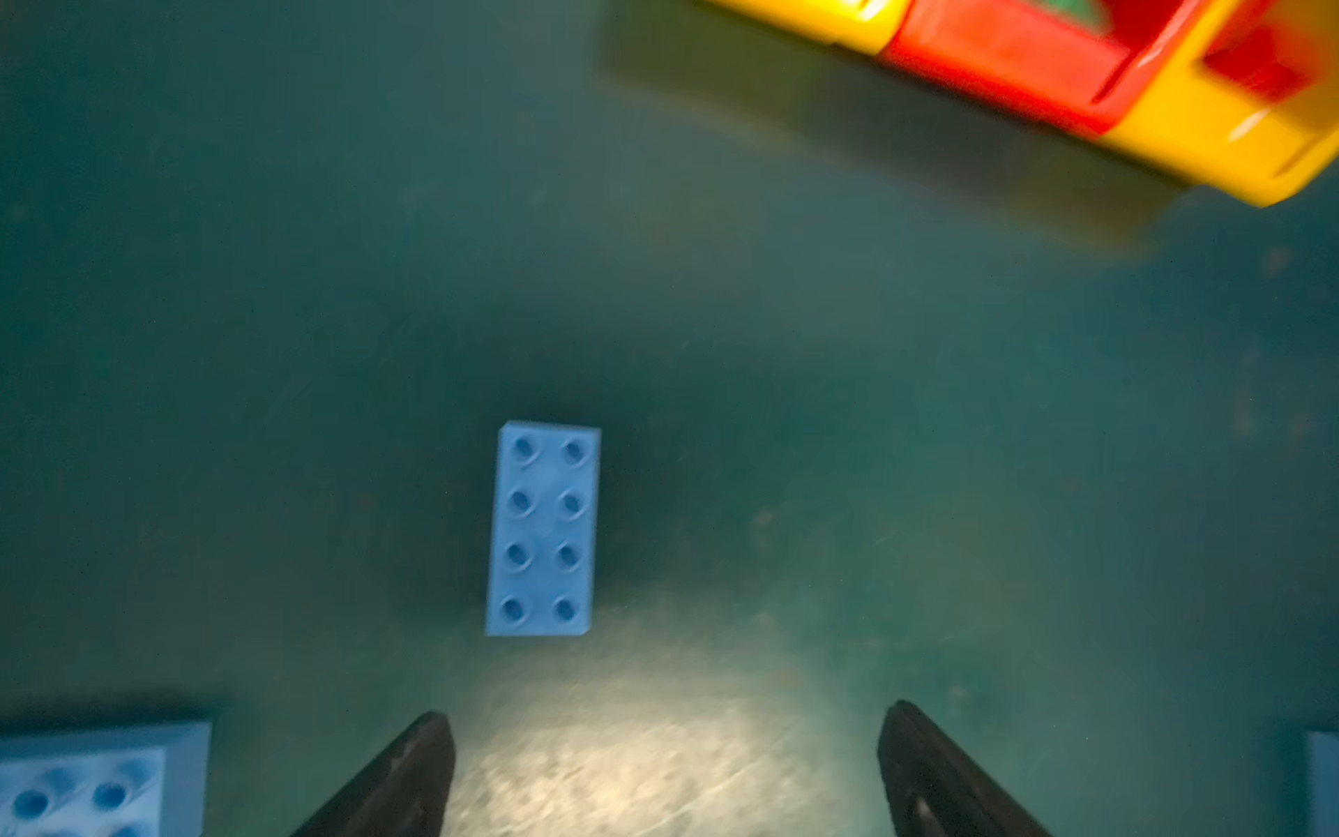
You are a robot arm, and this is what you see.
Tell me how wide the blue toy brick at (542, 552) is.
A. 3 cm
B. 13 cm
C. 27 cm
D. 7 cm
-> A
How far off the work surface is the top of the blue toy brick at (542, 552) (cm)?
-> 2 cm
